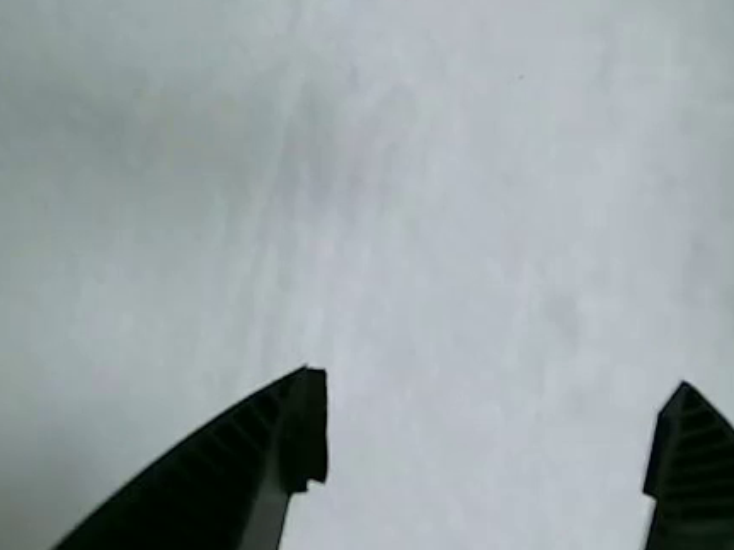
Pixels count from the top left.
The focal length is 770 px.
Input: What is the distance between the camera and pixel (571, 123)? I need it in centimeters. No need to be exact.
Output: 20cm
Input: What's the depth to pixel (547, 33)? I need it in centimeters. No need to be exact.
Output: 19cm
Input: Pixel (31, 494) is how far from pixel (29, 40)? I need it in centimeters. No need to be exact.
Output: 12cm
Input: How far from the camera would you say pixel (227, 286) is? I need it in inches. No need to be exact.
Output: 8in
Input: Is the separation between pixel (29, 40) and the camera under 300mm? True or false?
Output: true
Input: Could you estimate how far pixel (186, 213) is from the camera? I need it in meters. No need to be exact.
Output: 0.20m
